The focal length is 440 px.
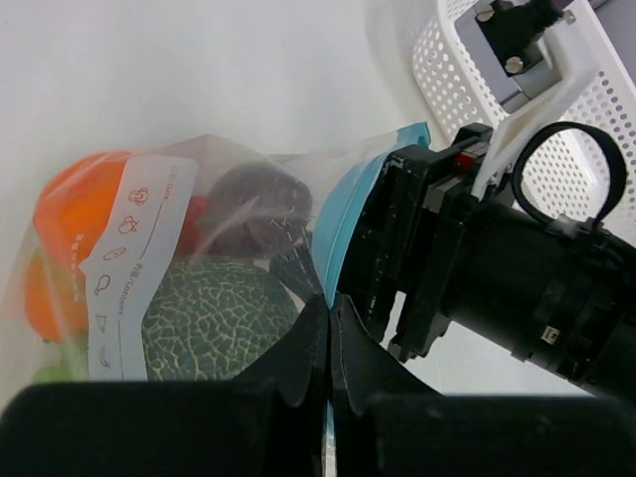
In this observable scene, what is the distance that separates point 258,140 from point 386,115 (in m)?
0.146

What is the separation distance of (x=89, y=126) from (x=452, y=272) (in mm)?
313

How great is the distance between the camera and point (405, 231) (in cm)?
16.8

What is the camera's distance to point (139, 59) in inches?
14.92

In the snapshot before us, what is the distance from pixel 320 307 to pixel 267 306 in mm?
84

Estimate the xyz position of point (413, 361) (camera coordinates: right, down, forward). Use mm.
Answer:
(92, 118, 417)

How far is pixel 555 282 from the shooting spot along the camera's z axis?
0.158 meters

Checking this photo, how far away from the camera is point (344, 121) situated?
1.462ft

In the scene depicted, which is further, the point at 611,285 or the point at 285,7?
the point at 285,7

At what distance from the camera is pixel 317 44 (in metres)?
0.453

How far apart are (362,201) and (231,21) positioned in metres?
0.338

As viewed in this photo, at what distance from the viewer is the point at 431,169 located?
6.20 inches

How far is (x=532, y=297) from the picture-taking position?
0.161m

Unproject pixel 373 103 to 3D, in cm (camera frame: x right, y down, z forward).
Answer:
(5.9, -14.2, 46.5)

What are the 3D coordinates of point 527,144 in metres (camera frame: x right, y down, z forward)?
(0.078, -0.035, 0.162)

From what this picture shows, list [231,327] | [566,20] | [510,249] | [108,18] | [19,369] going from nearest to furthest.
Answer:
[566,20]
[510,249]
[231,327]
[19,369]
[108,18]

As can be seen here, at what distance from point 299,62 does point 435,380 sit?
340mm

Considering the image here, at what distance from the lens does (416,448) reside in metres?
0.031

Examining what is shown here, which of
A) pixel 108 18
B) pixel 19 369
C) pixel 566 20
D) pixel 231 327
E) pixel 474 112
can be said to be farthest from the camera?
pixel 474 112

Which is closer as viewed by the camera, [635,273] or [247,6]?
[635,273]

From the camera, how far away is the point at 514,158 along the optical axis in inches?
6.54

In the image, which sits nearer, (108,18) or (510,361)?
(108,18)

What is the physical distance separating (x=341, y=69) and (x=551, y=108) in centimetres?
34.4
